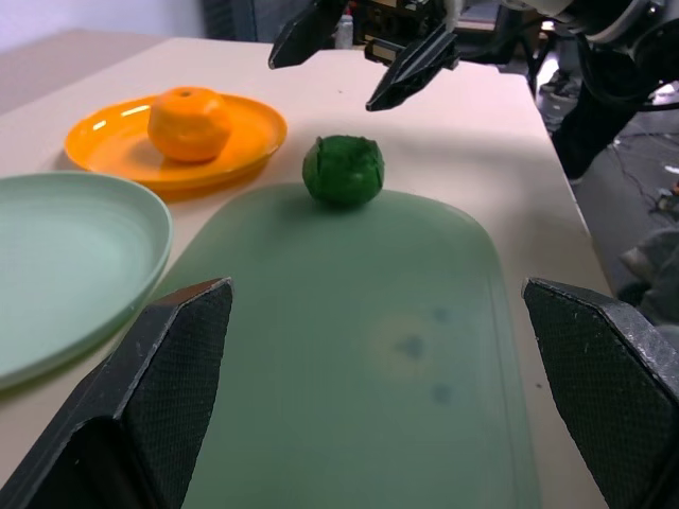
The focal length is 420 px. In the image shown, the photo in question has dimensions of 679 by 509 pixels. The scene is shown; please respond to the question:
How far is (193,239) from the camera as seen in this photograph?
0.292 meters

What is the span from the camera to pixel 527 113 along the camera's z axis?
50.5cm

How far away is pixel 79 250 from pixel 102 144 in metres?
0.160

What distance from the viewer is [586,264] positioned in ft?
0.937

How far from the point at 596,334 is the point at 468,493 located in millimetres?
124

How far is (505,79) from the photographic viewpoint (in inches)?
24.11

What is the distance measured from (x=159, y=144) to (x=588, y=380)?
36.0 centimetres

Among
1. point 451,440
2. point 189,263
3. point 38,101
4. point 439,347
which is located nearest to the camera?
point 451,440

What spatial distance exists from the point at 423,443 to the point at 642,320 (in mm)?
133

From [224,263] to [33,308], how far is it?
110mm

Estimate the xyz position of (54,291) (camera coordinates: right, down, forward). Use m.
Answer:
(-0.171, 0.020, 0.249)

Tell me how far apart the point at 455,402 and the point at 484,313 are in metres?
0.065

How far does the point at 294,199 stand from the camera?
0.333m

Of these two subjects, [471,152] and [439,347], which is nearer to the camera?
[439,347]

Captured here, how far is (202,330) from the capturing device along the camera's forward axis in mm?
82

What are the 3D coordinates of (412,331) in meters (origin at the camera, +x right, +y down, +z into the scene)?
(0.040, 0.041, 0.233)

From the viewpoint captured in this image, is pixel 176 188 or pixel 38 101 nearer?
pixel 176 188

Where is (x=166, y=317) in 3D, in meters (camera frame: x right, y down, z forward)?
(-0.030, 0.010, 0.072)

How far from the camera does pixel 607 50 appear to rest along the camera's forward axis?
0.334 metres

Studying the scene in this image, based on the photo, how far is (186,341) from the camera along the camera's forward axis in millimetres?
75

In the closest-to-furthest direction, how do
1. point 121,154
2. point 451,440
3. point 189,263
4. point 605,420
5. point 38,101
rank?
point 605,420 → point 451,440 → point 189,263 → point 121,154 → point 38,101

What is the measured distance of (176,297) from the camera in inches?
3.24

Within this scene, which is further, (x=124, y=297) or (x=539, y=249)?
(x=539, y=249)
